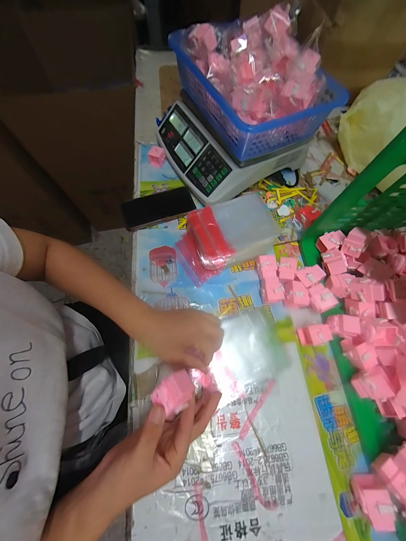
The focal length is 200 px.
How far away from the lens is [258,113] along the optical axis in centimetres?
36.2

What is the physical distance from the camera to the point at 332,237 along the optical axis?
0.394 metres

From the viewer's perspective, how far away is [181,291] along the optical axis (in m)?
0.397

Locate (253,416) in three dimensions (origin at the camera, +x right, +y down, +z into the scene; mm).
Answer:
(84, 241, 326)

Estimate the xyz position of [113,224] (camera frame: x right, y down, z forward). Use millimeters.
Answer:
(-538, -278, 1189)

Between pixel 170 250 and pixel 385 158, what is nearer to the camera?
pixel 385 158

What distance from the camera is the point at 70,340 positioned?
337 mm

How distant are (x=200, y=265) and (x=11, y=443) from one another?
13.33 inches

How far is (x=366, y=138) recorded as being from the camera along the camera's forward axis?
17.56 inches

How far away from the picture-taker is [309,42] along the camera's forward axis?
1.024 feet

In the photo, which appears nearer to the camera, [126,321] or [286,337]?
[126,321]

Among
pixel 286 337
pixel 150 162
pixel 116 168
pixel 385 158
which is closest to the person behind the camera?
pixel 385 158

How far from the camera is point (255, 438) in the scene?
316mm

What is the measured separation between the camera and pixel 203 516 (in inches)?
11.02

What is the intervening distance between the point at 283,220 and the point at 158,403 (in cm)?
43.2

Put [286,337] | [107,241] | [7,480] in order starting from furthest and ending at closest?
1. [107,241]
2. [286,337]
3. [7,480]

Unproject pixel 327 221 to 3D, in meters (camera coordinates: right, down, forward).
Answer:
(0.234, -0.091, 0.371)

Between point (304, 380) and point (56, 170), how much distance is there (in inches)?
43.26

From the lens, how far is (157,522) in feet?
0.922

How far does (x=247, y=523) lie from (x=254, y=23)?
818 millimetres

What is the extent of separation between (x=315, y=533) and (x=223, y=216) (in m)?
0.519

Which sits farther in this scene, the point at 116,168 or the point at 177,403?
the point at 116,168

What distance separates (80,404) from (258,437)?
28.9 centimetres
